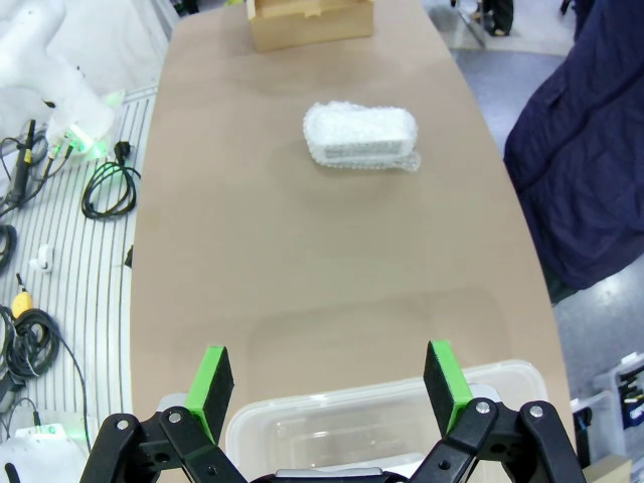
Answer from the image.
[INFO] the point at (473, 304) observed depth: 45.4 cm
[INFO] nearer to lens (the point at (98, 222) / the point at (572, 316)): The point at (98, 222)
[INFO] estimated depth of the point at (513, 343): 42.9 cm
[INFO] straight-line distance the point at (532, 389) to the point at (98, 222): 83.1 cm
[INFO] the point at (214, 144) to the point at (532, 389) depth separation: 26.7 cm
[INFO] camera range to the point at (252, 160): 56.3 cm
[INFO] d(the point at (513, 343), the point at (572, 316)): 117.1 cm
